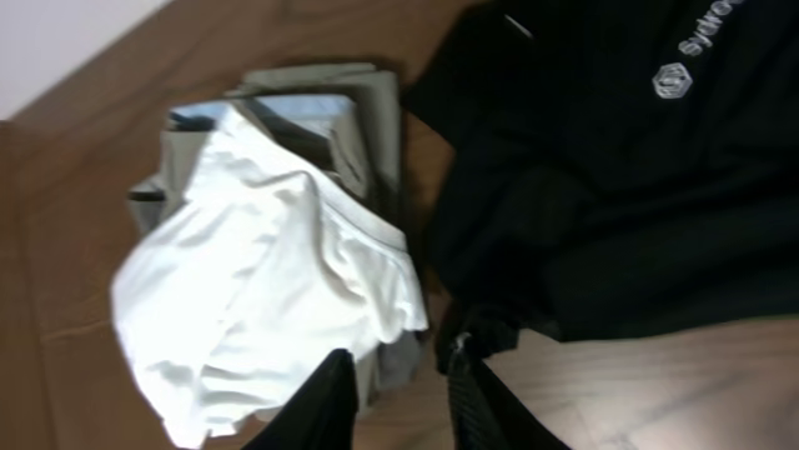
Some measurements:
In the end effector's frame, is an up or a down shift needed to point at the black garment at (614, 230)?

In gripper coordinates, the vertical direction toward the black garment at (614, 230) is down.

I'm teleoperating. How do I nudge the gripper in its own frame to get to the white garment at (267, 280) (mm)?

Move the gripper 98 millimeters left, 93 millimeters down and 175 millimeters forward.

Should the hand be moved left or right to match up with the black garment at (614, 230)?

Right, no doubt.

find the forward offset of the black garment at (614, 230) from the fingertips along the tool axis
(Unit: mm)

Estimated 199 millimeters.

